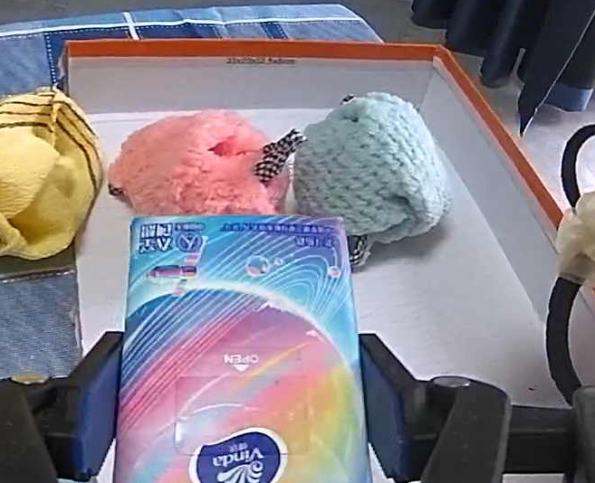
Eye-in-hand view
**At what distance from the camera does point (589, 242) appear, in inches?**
The depth is 7.5 inches.

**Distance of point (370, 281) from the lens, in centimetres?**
It's 32.8 centimetres away.

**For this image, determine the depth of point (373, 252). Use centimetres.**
Roughly 34.0 centimetres.

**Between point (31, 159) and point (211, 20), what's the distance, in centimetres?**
roughly 23.8 centimetres

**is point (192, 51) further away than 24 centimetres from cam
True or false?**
True.

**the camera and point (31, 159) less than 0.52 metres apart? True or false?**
True.

